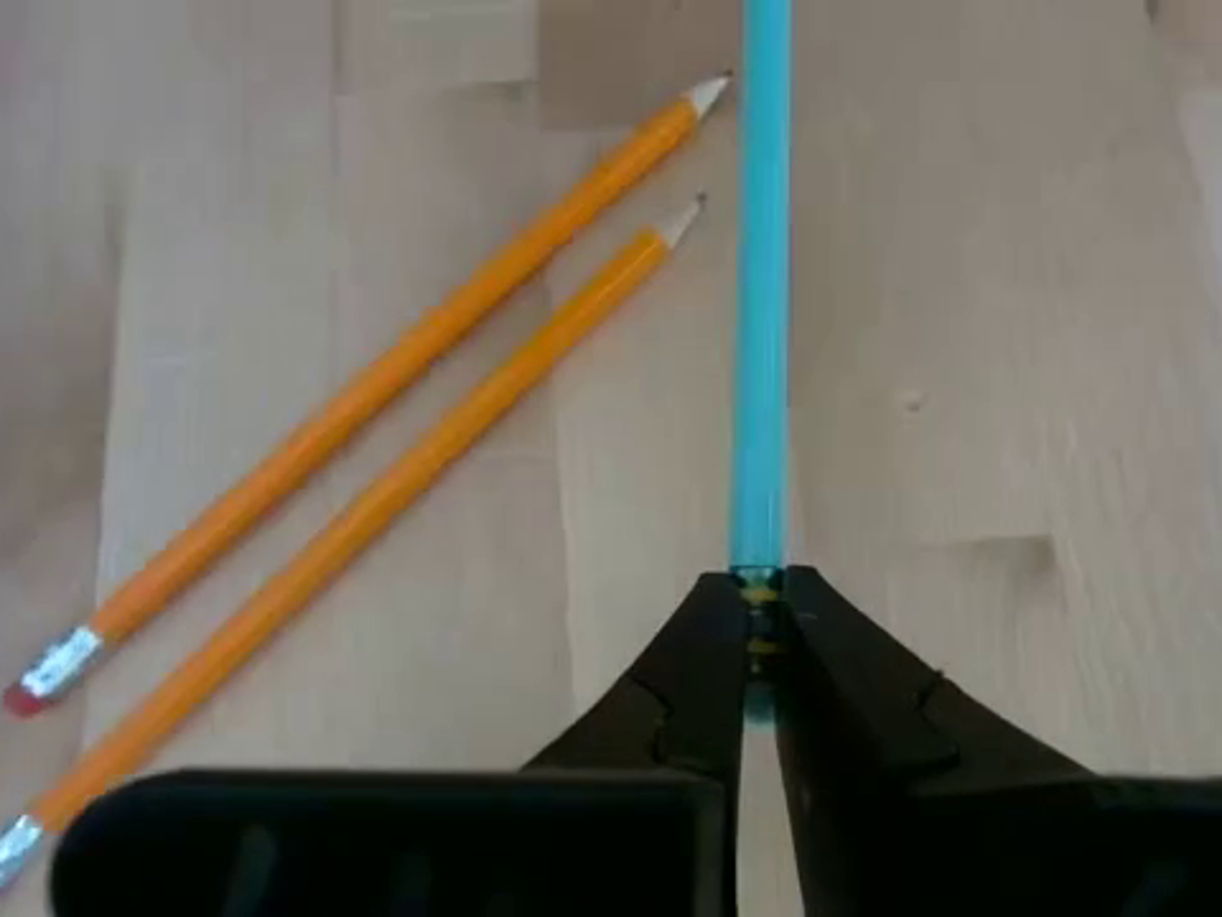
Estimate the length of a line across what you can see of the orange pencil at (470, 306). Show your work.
Physical size ≈ 19.1 cm
Endpoints: (12, 710), (729, 79)
Size in pixels = √((729 − 12)² + (710 − 79)²) = 955 px
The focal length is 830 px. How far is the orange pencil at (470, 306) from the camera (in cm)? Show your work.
Depth = focal length × physical size / size in pixels = 830 × 19.1 / 955 = 16.6 cm
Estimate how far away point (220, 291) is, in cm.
17.4
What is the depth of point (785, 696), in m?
0.088
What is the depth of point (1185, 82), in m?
0.180
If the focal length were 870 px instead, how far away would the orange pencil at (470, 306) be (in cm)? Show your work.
Depth = focal length × physical size / size in pixels = 870 × 19.1 / 955 = 17.4 cm
